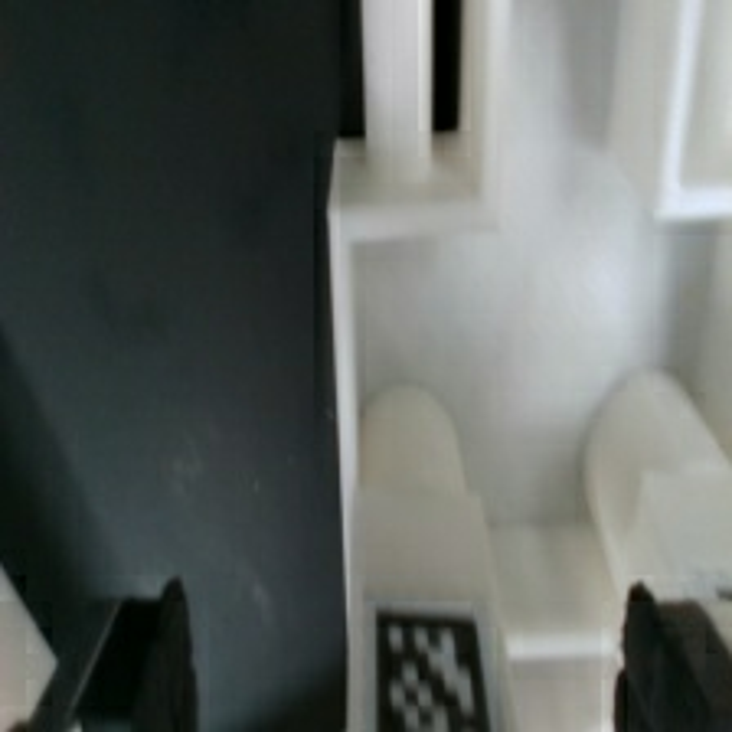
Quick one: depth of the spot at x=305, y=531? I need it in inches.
6.4 in.
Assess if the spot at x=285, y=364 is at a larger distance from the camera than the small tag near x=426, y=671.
Yes.
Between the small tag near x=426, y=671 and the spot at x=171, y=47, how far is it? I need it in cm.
9.8 cm.
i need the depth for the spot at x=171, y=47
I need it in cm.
12.3 cm.
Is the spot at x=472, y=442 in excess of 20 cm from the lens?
No.
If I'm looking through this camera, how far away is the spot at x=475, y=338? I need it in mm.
141 mm.
